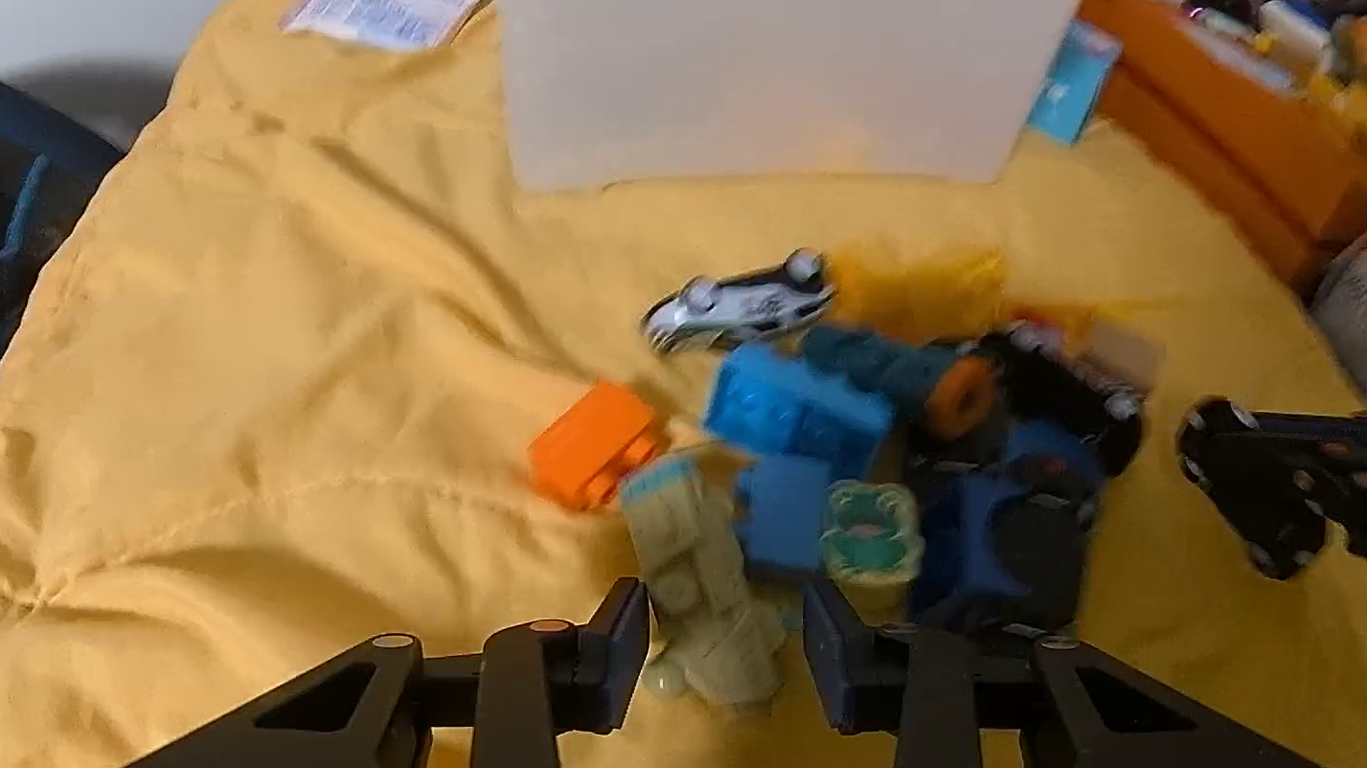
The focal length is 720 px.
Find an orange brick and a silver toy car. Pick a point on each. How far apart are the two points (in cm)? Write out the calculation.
Orange brick: at (592, 449), depth ≈ 18.6 cm
Silver toy car: at (745, 310), depth ≈ 21.8 cm
Offset in the image plane ≈ 5.9 cm
Depth offset = 21.8 − 18.6 = 3.2 cm
Distance = √(offset in the image plane² + depth offset²) = √(5.9² + 3.2²) = 6.7 cm
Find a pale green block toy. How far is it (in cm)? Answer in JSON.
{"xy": [702, 598], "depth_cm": 14.5}
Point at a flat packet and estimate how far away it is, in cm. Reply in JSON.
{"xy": [386, 4], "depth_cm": 34.6}
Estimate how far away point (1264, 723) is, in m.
0.16
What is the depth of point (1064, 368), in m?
0.21
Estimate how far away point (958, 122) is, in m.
0.29
